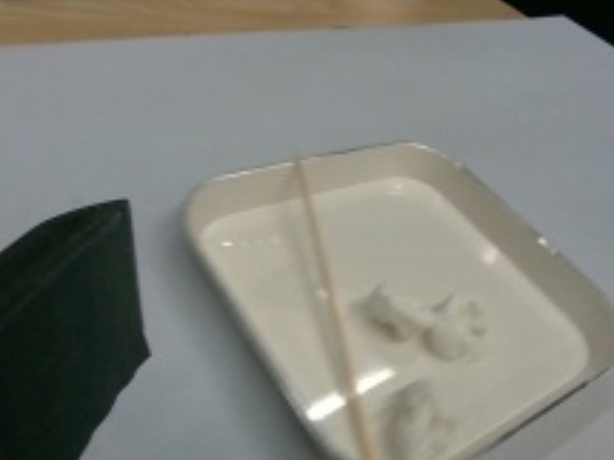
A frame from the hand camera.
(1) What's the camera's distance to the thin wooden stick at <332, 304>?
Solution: 250 millimeters.
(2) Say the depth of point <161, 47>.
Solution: 375 millimeters.
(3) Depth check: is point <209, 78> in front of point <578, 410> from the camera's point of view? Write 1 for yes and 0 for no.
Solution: 0
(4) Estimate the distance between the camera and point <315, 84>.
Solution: 382 millimeters.
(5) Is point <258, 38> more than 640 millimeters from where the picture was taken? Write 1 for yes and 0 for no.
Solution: 0
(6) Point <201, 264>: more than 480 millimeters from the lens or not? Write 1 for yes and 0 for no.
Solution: 0
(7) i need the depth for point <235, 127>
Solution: 331 millimeters.
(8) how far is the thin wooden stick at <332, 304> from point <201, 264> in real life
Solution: 54 millimeters.
